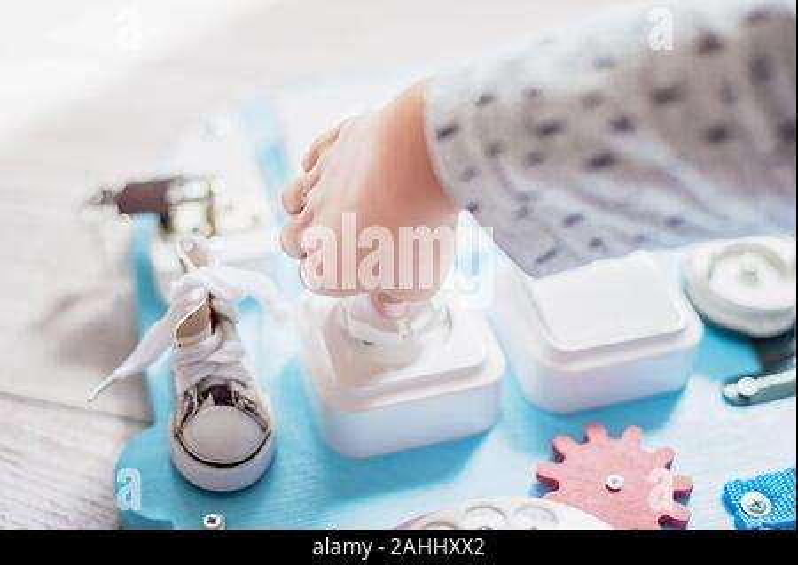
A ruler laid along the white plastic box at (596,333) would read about 71 millimeters.
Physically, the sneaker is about 85 millimeters in length.
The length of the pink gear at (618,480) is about 53 millimeters.
